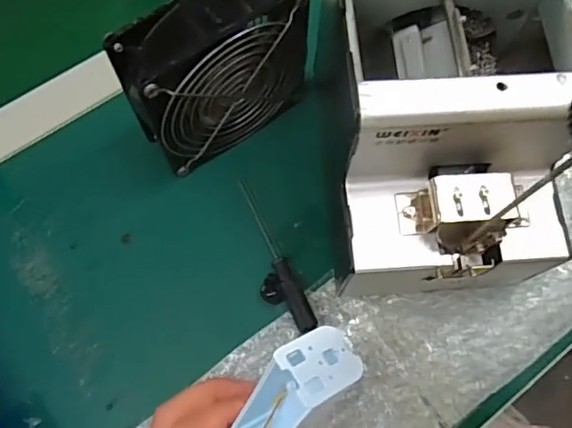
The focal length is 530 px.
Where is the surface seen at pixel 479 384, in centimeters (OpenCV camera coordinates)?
(12.4, 10.9, 34.1)

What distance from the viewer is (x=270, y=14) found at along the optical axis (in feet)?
1.018

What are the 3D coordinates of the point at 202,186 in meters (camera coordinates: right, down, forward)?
(-0.061, -0.021, 0.390)

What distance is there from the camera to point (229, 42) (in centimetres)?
30.3

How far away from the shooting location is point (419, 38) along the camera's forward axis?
0.968 ft

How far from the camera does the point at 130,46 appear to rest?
303mm

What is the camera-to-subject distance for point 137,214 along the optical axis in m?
0.384

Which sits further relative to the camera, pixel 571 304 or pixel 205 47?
pixel 571 304

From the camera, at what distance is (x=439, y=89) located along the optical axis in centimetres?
24.9

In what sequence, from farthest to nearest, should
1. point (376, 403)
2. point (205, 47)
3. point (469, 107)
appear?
1. point (376, 403)
2. point (205, 47)
3. point (469, 107)

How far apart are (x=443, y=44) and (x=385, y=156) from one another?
0.225ft

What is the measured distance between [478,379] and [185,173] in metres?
0.244

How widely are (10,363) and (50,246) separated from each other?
0.079m

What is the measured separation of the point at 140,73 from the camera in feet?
1.018

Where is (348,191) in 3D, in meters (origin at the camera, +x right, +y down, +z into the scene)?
(0.036, -0.013, 0.303)

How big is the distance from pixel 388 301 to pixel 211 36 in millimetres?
204

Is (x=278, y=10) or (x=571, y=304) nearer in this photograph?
(x=278, y=10)

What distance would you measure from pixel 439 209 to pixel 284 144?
14.9cm

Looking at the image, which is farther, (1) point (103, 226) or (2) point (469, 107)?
(1) point (103, 226)

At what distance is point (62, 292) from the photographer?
36.2cm

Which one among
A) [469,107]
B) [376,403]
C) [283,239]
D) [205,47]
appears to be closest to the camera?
[469,107]

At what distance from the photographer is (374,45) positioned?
0.312 meters

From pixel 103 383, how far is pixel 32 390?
44mm
